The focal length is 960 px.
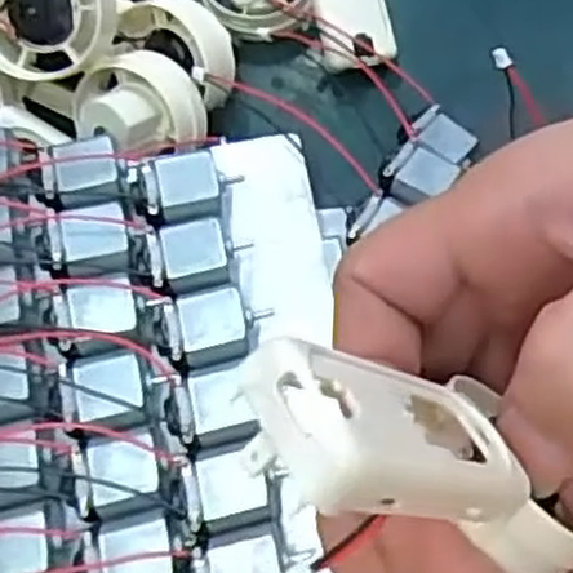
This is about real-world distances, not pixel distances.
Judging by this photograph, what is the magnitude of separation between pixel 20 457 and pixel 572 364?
14.5cm

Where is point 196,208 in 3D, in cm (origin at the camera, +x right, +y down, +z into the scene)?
(-2.4, -2.2, 26.3)

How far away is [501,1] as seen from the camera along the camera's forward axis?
32.5cm

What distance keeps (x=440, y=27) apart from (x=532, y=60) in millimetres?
34

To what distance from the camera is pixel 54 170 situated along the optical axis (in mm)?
262

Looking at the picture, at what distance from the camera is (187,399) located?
9.72 inches

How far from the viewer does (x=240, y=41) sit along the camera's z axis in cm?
32.0

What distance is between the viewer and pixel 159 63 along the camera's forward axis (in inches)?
11.56

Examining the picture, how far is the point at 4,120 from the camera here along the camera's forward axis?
297 mm

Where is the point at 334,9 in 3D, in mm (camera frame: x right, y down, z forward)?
(15, -90, 305)

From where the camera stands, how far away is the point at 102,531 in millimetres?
242

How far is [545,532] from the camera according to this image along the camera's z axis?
0.543ft

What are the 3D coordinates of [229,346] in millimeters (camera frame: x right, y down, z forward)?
(-14, 14, 250)

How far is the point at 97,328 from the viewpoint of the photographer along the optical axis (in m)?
0.25
